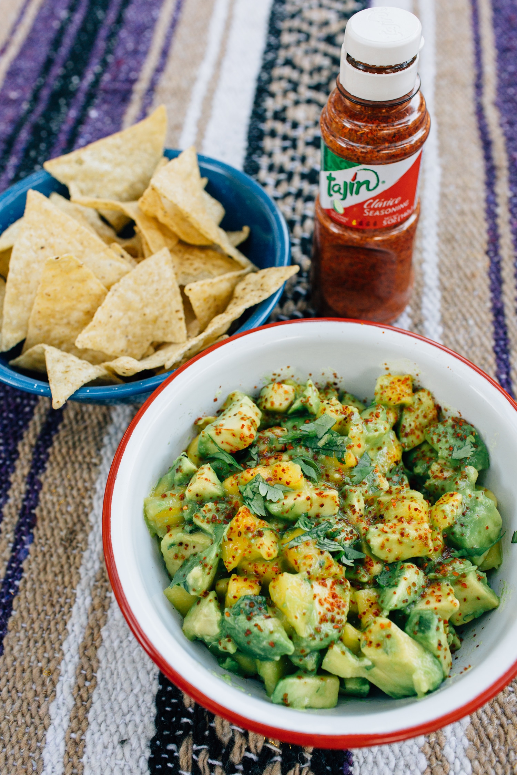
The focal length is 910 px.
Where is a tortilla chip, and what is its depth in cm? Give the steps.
Pixel: (235, 308)
Opposite edges: (166, 367), (294, 265)
Span in the image = sqrt((294 - 166)**2 + (367 - 265)**2) = 164 px
Real span ~ 8.4 cm
Depth = focal length * real span / span in the image = 910 * 8.4 / 164 = 46.6 cm
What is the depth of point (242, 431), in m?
0.40
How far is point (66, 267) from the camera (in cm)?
45.8
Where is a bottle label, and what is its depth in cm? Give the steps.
Pixel: (368, 190)
Opposite edges: (319, 188), (417, 193)
Span in the image = sqrt((417 - 319)**2 + (193 - 188)**2) = 98 px
Real span ~ 4.7 cm
Depth = focal length * real span / span in the image = 910 * 4.7 / 98 = 43.6 cm
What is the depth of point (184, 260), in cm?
51.8
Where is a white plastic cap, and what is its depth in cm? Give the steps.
Pixel: (381, 51)
Opposite edges: (368, 98), (393, 8)
Span in the image = sqrt((393 - 368)**2 + (98 - 8)**2) = 93 px
Real span ~ 4.1 cm
Depth = focal length * real span / span in the image = 910 * 4.1 / 93 = 40.1 cm
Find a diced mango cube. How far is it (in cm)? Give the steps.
Pixel: (248, 539)
Opposite edges: (222, 557), (268, 525)
Span in the image = sqrt((268 - 222)**2 + (557 - 525)**2) = 56 px
Real span ~ 2.3 cm
Depth = focal length * real span / span in the image = 910 * 2.3 / 56 = 37.4 cm
